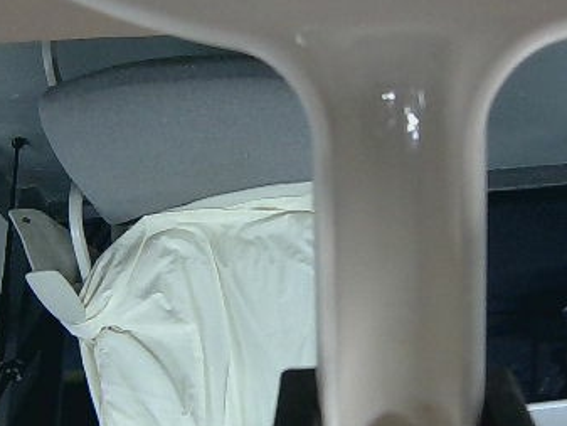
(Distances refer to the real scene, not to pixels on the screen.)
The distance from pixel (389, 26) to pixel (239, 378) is 1.31 metres.
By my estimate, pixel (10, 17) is 0.55 metres from the camera.
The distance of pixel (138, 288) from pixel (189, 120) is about 0.40 metres.
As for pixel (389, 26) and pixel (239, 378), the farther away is pixel (239, 378).
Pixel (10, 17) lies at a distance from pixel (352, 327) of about 0.48 metres.
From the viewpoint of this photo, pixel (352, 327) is 0.14 metres away.
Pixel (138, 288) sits 1.47 metres from the camera.
